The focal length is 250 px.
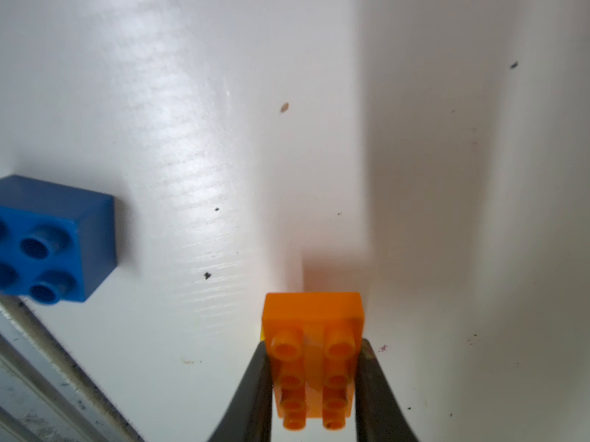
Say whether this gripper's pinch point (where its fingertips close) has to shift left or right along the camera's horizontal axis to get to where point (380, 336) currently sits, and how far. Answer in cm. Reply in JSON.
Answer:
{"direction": "right", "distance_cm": 4.8}

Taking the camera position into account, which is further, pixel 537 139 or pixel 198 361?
pixel 198 361

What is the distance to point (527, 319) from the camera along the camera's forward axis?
0.17 metres

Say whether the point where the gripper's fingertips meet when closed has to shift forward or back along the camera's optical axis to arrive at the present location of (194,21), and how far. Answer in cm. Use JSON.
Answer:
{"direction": "back", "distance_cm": 1.8}

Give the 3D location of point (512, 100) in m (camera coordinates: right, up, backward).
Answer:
(0.091, 0.047, -0.097)

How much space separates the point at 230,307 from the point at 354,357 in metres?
0.07

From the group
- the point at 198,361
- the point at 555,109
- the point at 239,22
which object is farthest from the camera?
the point at 198,361

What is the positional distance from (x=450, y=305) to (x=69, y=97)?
0.20m

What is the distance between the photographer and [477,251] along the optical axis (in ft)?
0.43

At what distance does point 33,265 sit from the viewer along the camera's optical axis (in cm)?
8.8

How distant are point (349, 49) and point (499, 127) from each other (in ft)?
0.24

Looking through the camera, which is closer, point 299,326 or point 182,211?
point 299,326

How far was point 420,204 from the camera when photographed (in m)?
0.12

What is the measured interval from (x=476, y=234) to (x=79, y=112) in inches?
6.98

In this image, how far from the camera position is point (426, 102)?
0.310 feet

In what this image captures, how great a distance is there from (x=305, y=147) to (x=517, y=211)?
0.381 ft

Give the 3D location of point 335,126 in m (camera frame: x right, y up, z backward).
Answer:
(0.016, 0.034, -0.095)

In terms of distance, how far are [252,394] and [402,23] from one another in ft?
0.39

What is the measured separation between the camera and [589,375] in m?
0.21

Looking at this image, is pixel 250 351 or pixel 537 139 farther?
pixel 250 351

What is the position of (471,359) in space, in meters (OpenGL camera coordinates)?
(0.132, -0.096, -0.178)

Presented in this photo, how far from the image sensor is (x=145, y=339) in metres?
0.13

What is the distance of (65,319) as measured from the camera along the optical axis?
12.3 centimetres

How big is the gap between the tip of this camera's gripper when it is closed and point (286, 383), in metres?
0.01

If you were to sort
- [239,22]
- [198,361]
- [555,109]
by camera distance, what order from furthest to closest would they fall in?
[198,361] > [555,109] > [239,22]

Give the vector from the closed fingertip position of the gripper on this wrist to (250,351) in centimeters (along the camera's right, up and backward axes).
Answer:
(-3.1, -2.1, -5.1)

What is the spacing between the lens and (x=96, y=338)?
13.0 cm
